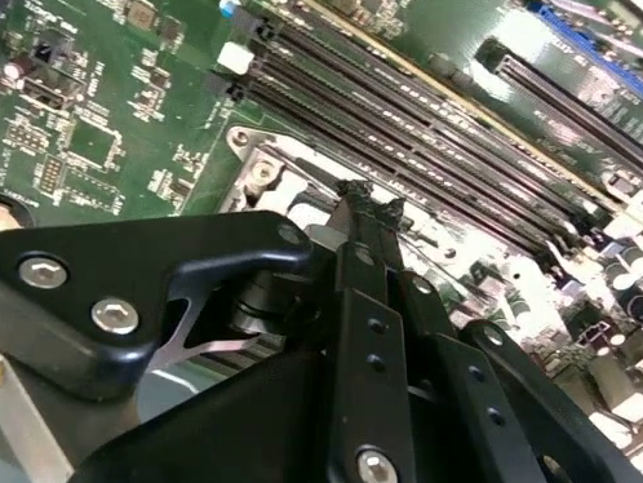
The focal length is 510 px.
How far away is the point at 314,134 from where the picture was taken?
177 millimetres

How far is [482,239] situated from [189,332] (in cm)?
13.8

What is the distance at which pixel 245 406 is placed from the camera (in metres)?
0.071

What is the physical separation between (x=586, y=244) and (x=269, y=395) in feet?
0.525

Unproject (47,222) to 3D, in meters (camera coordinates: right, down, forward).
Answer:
(-0.109, -0.007, 0.203)

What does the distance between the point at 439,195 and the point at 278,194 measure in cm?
6.0

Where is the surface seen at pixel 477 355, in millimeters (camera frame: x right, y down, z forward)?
(30, 22, 97)

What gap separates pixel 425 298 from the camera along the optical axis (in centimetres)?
11.8

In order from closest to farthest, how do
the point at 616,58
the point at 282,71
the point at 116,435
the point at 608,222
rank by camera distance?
the point at 116,435 → the point at 616,58 → the point at 282,71 → the point at 608,222

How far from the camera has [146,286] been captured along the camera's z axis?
0.080 m

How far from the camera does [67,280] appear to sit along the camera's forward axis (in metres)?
0.073

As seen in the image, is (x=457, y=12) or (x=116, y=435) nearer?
(x=116, y=435)

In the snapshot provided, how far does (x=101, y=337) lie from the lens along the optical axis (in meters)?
0.067

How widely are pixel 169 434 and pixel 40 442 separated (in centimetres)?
1.8

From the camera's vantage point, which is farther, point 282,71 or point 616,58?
point 282,71

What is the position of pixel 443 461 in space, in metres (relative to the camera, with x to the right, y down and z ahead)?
(0.019, 0.034, 0.077)

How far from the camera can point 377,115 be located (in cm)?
17.6

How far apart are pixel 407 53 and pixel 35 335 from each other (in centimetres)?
13.9

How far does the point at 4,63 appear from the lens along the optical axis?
170mm

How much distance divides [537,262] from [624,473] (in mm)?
124

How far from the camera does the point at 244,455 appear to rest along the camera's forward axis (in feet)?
0.210

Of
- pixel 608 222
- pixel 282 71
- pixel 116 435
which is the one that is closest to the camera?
pixel 116 435
